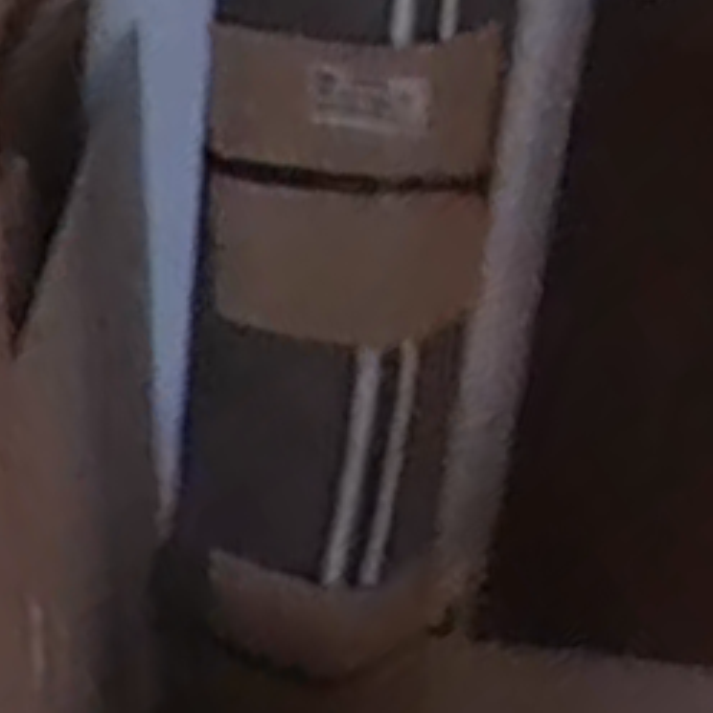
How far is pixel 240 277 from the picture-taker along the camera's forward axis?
180.5 cm

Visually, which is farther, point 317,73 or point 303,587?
point 303,587

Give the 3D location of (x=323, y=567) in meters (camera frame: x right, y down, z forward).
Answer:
(-0.033, 0.207, 1.817)

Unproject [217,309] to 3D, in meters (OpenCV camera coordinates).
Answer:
(-0.138, -0.047, 1.837)

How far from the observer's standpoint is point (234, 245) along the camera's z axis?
70.64 inches

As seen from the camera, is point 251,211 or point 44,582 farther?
point 251,211

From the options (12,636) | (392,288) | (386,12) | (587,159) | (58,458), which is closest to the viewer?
(12,636)

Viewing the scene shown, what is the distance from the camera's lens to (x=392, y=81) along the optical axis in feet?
5.121

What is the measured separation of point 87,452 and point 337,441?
2.642ft

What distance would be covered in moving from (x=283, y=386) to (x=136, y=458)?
2.651ft

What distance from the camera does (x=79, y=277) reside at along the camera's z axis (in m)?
2.387

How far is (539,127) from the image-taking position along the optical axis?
233.2cm

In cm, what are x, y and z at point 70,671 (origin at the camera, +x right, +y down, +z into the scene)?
(-22.4, 24.7, 143.7)

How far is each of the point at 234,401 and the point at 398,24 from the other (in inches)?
15.65

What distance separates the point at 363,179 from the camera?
160.9 centimetres

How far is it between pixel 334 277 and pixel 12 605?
0.503 m

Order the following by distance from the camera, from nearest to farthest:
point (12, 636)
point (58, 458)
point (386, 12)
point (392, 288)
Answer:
point (12, 636) < point (386, 12) < point (392, 288) < point (58, 458)

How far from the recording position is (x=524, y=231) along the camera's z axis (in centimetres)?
240.7

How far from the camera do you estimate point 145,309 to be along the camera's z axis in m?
2.370

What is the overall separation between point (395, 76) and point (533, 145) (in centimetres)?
81.7

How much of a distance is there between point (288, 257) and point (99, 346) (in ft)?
2.304

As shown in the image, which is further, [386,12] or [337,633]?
[337,633]

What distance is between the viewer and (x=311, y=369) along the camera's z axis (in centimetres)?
165.5
